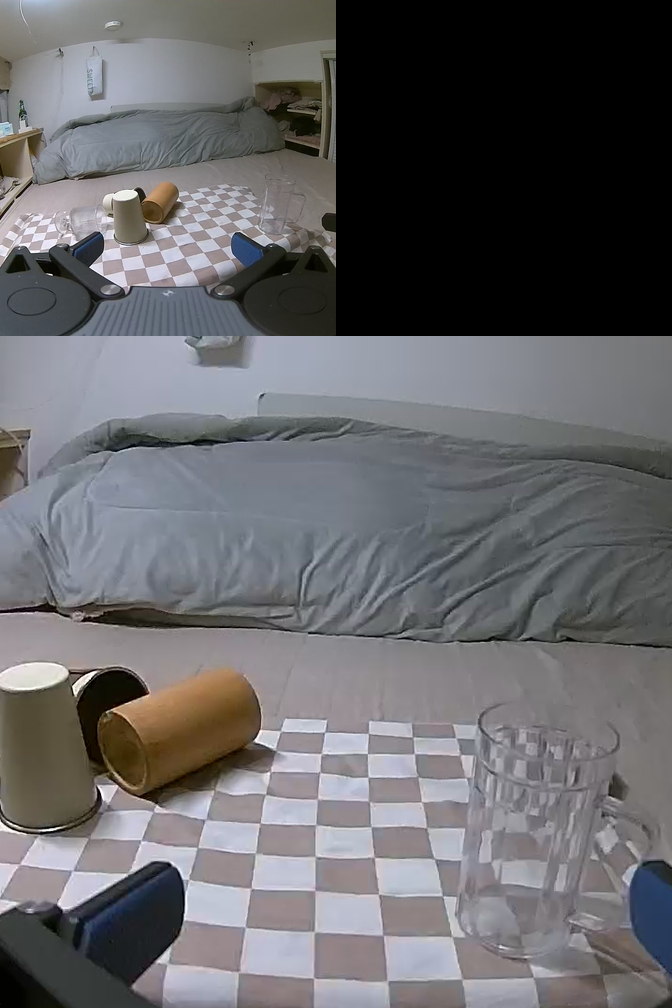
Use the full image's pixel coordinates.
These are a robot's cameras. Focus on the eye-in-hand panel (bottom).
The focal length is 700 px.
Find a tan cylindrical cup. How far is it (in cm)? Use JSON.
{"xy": [179, 729], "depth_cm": 48.8}
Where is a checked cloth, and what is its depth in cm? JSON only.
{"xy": [305, 842], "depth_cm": 45.5}
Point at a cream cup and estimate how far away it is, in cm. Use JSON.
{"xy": [41, 748], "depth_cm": 41.8}
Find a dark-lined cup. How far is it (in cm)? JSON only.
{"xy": [108, 692], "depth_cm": 51.3}
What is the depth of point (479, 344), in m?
1.400
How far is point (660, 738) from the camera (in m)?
0.844
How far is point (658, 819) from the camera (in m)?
0.664
